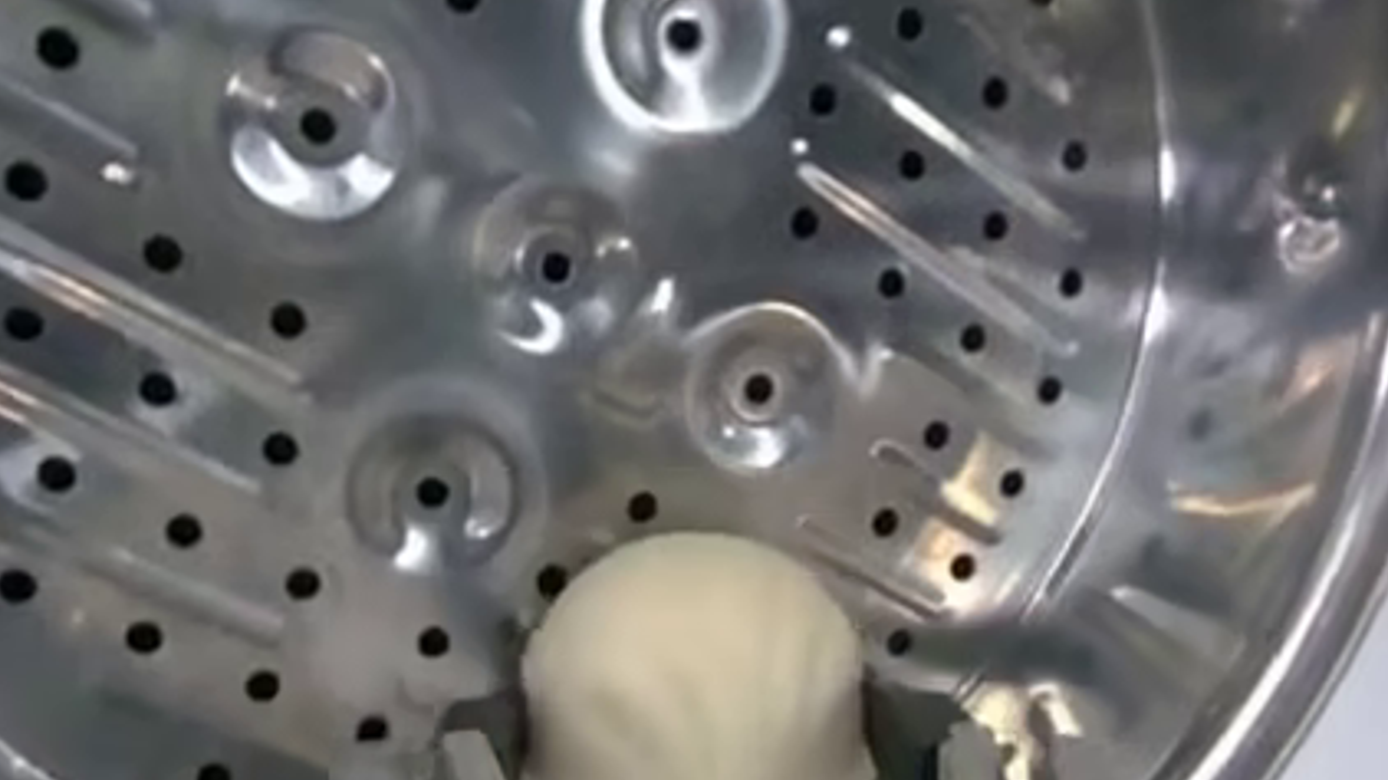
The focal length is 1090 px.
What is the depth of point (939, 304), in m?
0.229
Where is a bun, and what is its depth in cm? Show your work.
Location: (685, 659)
Edges: (521, 677), (863, 677)
Size in the image = 863 - 521 = 342 px
True size: about 7.0 cm
Depth = focal length * true size / size in the image = 1090 * 7.0 / 342 = 22.3 cm
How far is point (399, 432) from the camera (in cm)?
20.8
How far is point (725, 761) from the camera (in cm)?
20.4
